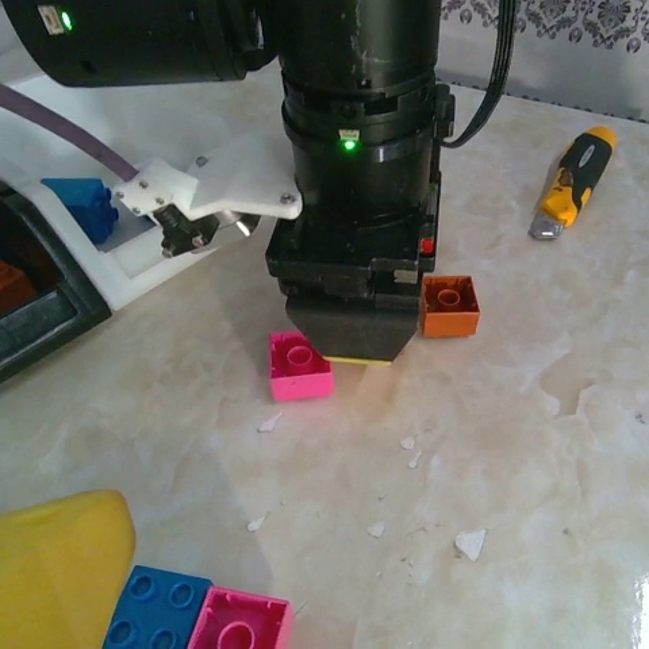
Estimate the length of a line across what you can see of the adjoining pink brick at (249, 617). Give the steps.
Real size ~ 3.4 cm
Edge pixels: (199, 617), (292, 617)
Size in the image = 292 - 199 = 93 px
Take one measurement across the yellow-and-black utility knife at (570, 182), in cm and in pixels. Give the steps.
Real size ~ 3.1 cm
Edge pixels: (555, 174), (591, 194)
Size in the image = sqrt((591 - 555)**2 + (194 - 174)**2) = 41 px
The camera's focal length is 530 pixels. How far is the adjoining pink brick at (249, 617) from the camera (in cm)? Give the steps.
Depth = focal length * real size / size in the image = 530 * 3.4 / 93 = 19.4 cm
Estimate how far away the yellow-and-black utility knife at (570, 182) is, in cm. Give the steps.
Depth = focal length * real size / size in the image = 530 * 3.1 / 41 = 40.1 cm
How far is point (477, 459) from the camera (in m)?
0.27
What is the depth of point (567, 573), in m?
0.23
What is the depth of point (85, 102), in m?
0.39
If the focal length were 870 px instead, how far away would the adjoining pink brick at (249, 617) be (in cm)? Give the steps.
Depth = focal length * real size / size in the image = 870 * 3.4 / 93 = 31.8 cm
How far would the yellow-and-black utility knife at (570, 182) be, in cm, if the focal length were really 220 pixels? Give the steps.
Depth = focal length * real size / size in the image = 220 * 3.1 / 41 = 16.6 cm
